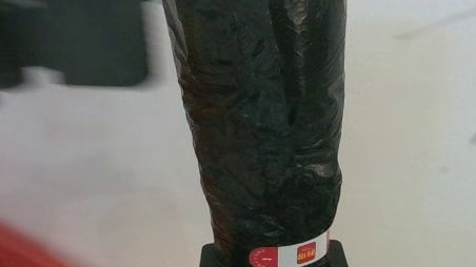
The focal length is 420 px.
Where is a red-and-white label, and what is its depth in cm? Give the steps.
Pixel: (268, 259)
Edge pixels: (250, 264), (327, 245)
Apparent span = sqrt((327 - 250)^2 + (264 - 245)^2) = 79 px
Physical span ≈ 2.8 cm
Distance from the camera = focal length * physical span / apparent span = 420 * 2.8 / 79 = 14.9 cm
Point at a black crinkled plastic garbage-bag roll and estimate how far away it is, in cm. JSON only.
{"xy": [258, 36], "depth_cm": 10.1}
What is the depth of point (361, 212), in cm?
30.0
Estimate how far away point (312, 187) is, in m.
0.128
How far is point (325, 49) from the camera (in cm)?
10.9
